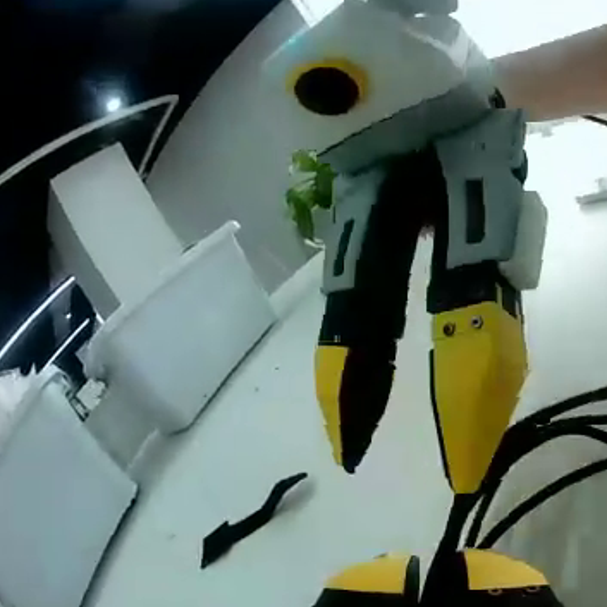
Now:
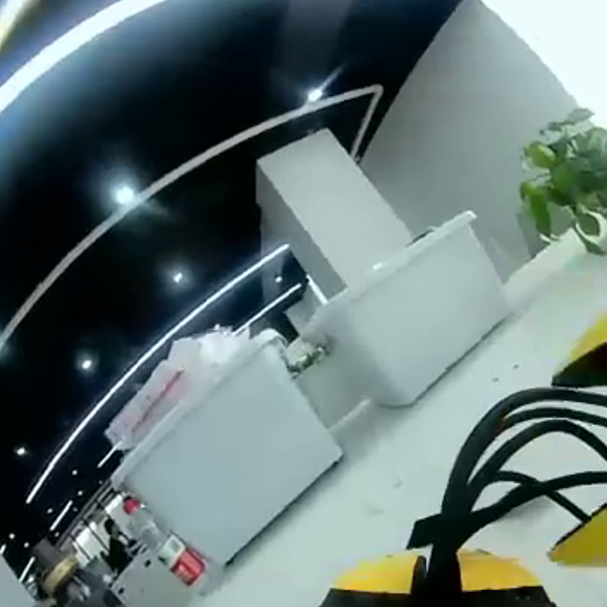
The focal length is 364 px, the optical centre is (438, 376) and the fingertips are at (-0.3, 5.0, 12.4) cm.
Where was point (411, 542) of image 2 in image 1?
[203, 562]
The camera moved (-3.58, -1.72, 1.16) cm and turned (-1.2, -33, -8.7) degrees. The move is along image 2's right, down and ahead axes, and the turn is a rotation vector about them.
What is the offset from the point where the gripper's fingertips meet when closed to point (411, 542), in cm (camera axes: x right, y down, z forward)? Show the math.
Match in image 1: (203, 562)
Lens distortion: too large to triangulate
Depth by eye ~ 29.8 cm
Right of the camera ~ -2.4 cm
Down from the camera ~ 14.7 cm
Offset = (right, down, depth) - fingertips = (-2.4, 14.7, 29.8) - (-0.3, 5.0, 12.4) = (-2.1, 9.7, 17.4) cm
Would the fingertips close on that exact spot? no
